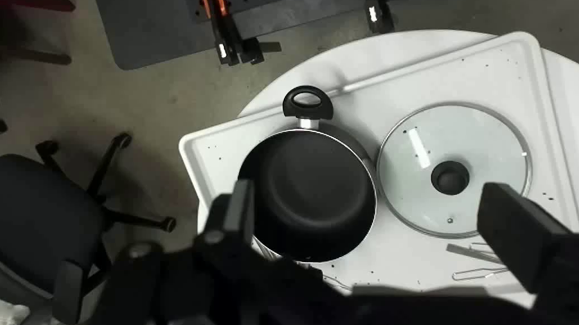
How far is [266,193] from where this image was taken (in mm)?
817

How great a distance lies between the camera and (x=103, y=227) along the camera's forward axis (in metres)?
1.526

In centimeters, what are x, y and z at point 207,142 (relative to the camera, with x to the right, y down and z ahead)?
(-17.1, -4.2, 85.2)

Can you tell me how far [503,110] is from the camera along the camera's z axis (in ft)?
2.188

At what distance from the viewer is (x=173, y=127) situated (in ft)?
6.059

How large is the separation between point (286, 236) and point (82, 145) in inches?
63.13

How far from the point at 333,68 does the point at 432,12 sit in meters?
0.794

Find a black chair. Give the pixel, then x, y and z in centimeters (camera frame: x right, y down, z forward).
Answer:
(35, 221), at (-94.3, 22.1, 153.5)

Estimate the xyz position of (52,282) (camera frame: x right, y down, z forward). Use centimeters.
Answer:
(-91.4, 46.2, 160.1)

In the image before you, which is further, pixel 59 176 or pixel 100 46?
pixel 100 46

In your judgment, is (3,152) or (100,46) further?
(3,152)

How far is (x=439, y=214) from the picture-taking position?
75.8cm

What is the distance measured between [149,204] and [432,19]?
151.1 centimetres

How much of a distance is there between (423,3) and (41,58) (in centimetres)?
155.2

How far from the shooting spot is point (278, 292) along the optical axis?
0.292ft

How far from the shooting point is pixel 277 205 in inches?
32.60

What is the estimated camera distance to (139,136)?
1.915 m

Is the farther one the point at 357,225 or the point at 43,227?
the point at 43,227
